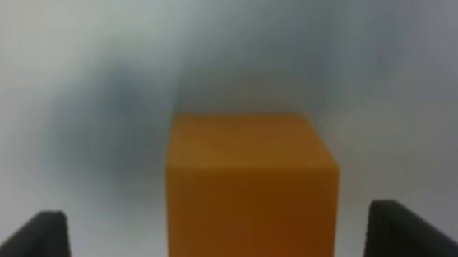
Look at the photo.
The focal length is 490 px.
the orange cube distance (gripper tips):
0.02m.
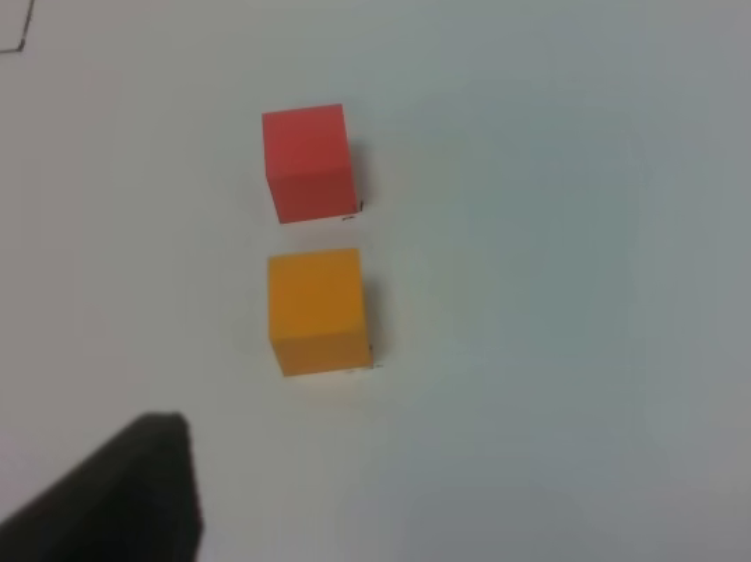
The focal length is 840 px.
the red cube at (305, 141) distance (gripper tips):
0.30m.
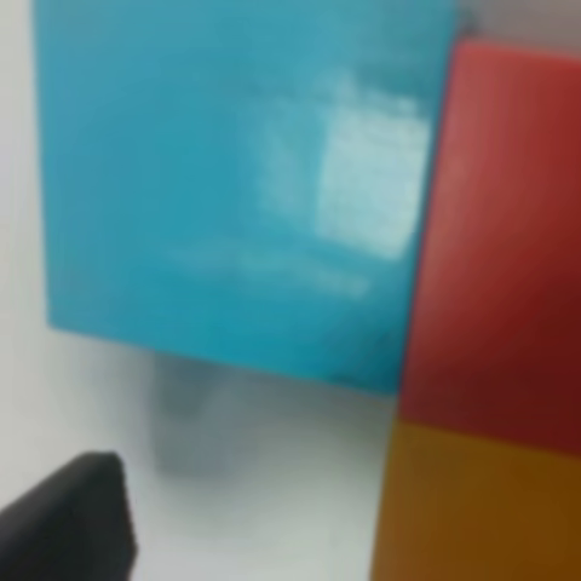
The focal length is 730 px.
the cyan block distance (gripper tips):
0.06m.
